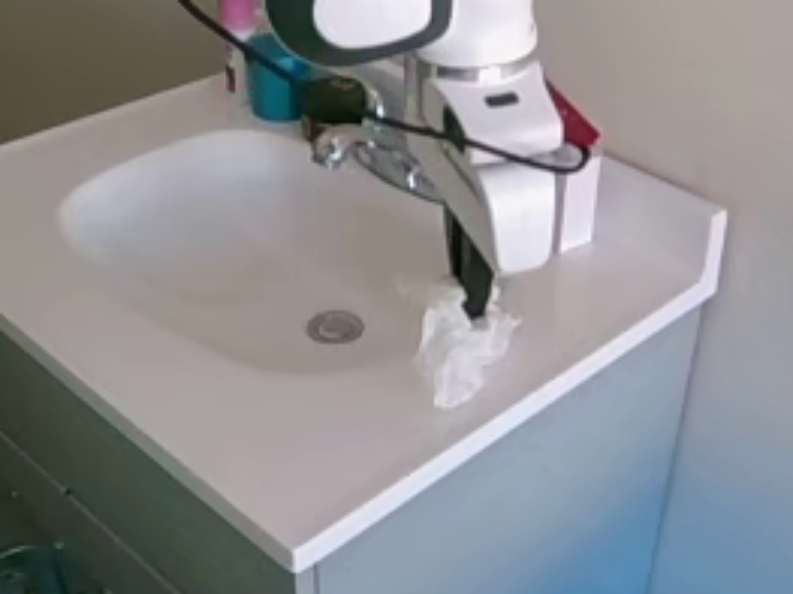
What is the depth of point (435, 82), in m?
0.749
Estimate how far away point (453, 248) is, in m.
0.875
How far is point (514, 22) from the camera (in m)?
0.735
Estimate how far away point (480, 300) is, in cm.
87.9
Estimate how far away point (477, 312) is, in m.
0.888
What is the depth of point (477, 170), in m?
0.737
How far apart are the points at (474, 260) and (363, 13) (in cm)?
22.1
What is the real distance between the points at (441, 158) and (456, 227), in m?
0.058
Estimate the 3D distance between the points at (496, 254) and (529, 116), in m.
0.090
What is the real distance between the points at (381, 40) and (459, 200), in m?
0.148
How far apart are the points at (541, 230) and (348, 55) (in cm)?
16.5
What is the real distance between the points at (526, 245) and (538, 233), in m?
0.011
